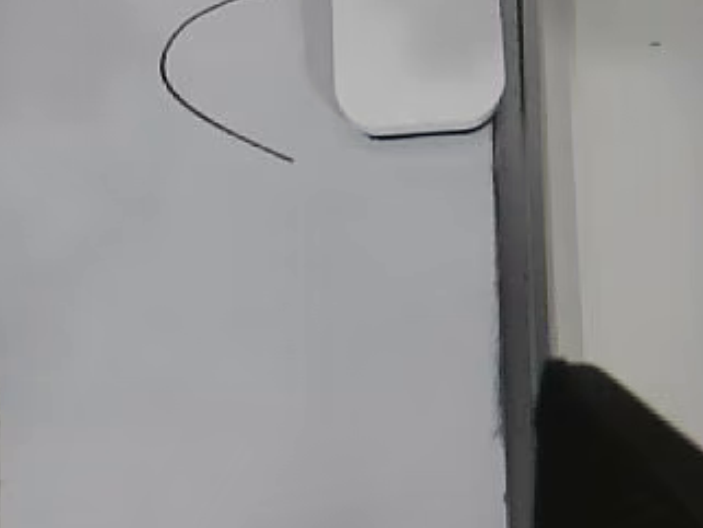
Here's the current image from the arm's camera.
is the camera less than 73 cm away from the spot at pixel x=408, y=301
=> Yes
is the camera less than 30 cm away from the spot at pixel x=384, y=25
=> No
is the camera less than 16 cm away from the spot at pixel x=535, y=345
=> No
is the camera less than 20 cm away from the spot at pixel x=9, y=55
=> No
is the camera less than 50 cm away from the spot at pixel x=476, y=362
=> Yes
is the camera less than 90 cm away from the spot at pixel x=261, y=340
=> Yes
